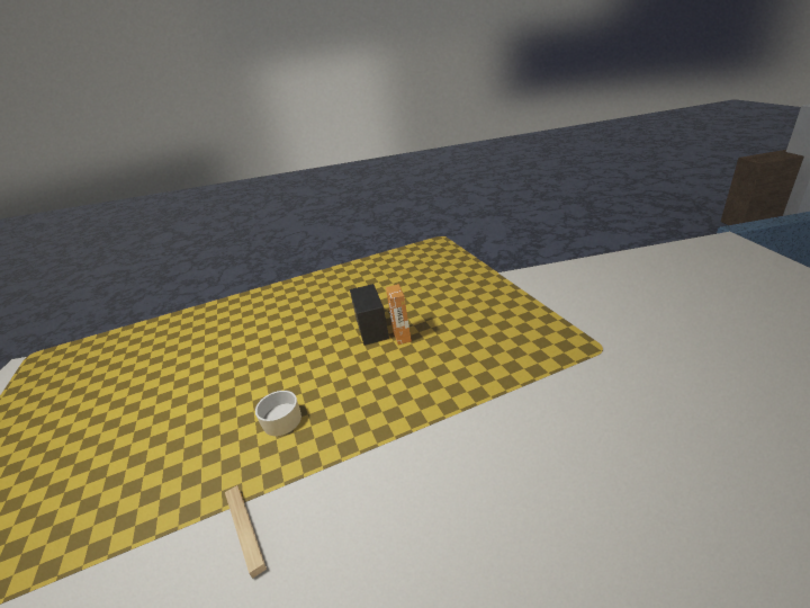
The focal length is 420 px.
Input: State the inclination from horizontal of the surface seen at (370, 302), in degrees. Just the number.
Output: 0
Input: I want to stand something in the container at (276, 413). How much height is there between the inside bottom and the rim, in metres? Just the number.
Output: 0.017
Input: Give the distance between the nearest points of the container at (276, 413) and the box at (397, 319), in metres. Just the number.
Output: 0.136
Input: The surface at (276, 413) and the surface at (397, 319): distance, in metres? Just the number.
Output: 0.165
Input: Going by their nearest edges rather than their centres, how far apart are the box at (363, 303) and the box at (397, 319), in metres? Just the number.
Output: 0.007
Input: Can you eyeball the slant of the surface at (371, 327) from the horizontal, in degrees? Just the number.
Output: 90
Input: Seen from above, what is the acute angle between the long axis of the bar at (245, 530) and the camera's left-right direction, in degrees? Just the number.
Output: 57
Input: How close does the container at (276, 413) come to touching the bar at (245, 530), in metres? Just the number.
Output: 0.058
